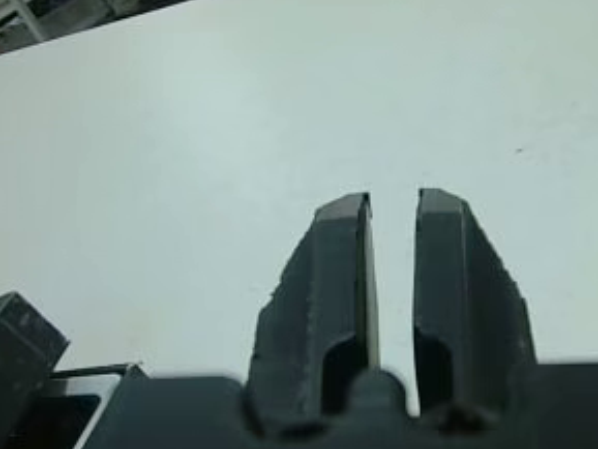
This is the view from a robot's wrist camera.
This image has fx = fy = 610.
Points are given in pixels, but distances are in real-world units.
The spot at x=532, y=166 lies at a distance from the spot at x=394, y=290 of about 0.083 m.
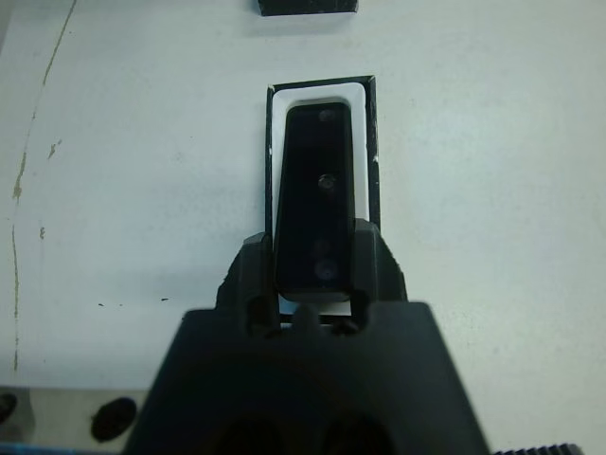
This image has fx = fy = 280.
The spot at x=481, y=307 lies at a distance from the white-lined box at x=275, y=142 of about 0.120 m.
